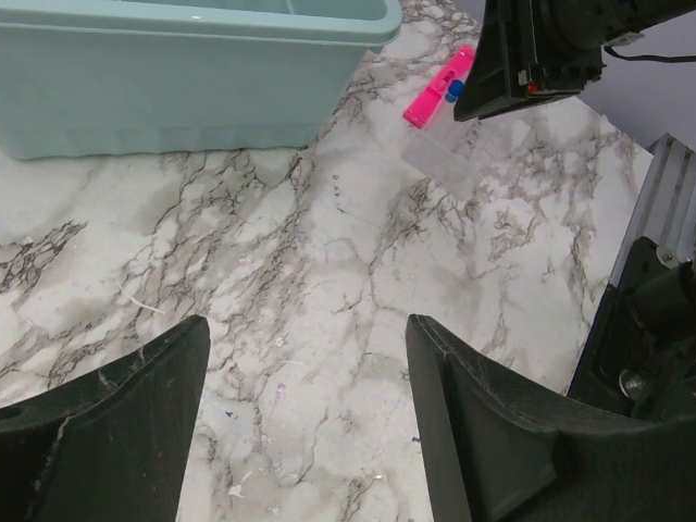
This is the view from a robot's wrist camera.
Report the depth value at pixel (286, 301).
About 0.355 metres
Is pixel (106, 202) set back farther from the camera than pixel (26, 338)? Reply YES or NO.
YES
Is pixel (651, 111) or pixel (61, 370) the nearer one?
Pixel (61, 370)
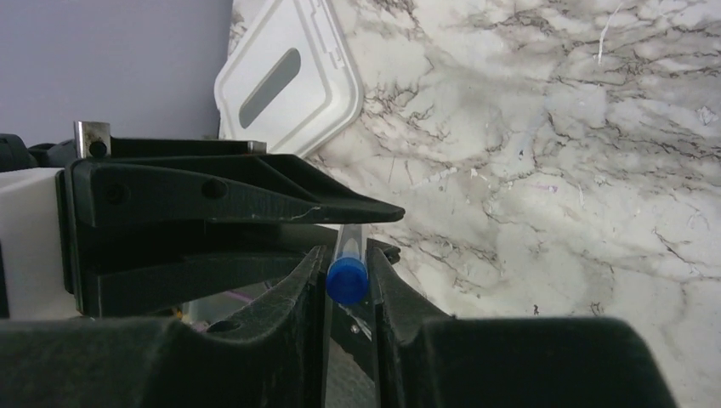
Report the depth value at pixel (372, 143).
About 0.420 metres
Is pixel (314, 342) set back farther from the camera than pixel (566, 40)? Reply YES or NO.
NO
Is pixel (199, 178) or pixel (102, 76) the nearer one?
Pixel (199, 178)
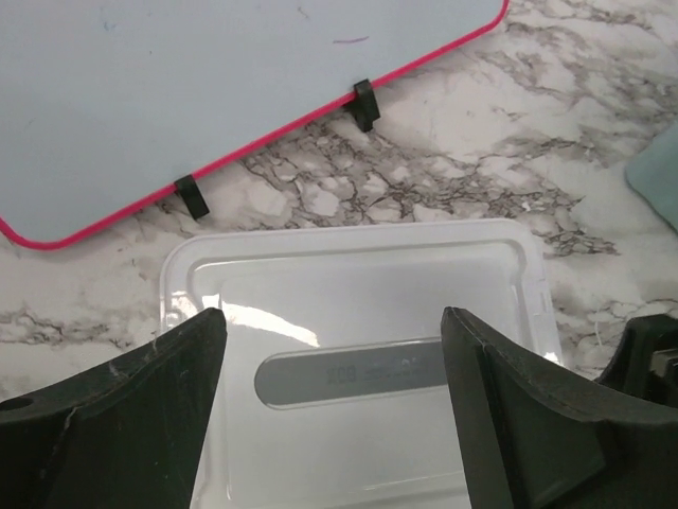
Report the depth value at pixel (528, 396).
About 0.077 metres
Is pixel (589, 249) set back farther from the camera than pixel (53, 215)? Reply YES or NO.
YES
Is pixel (134, 127) or pixel (77, 474) the nearer one?
Pixel (77, 474)
